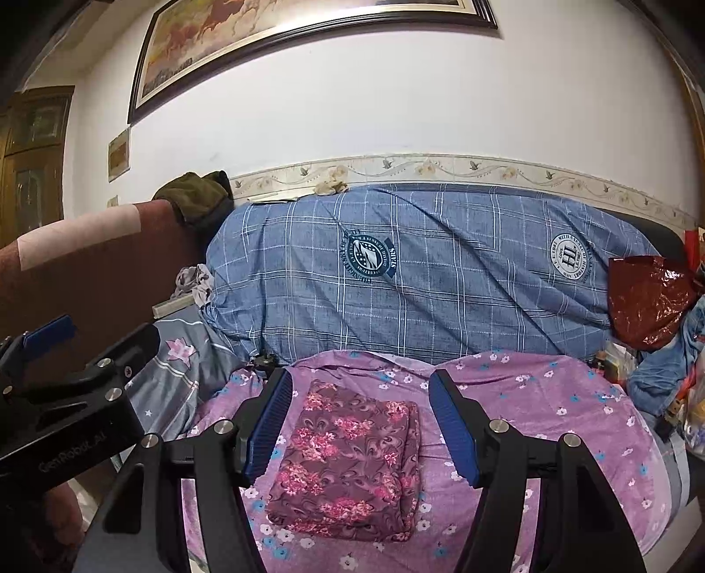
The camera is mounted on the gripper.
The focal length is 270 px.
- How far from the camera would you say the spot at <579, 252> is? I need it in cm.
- About 52.9 cm from the camera.
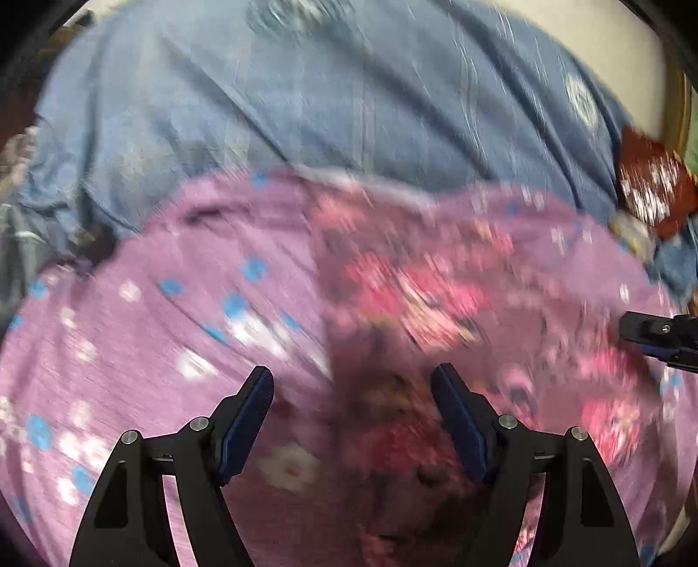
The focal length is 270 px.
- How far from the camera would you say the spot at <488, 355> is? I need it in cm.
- About 16.1 cm from the camera.
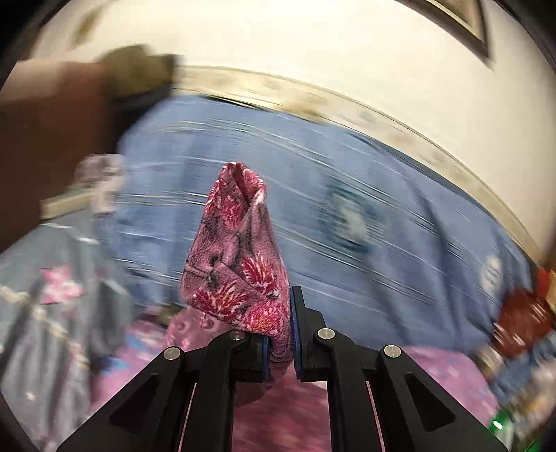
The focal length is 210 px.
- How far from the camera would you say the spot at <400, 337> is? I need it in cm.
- About 40.5 cm from the camera.
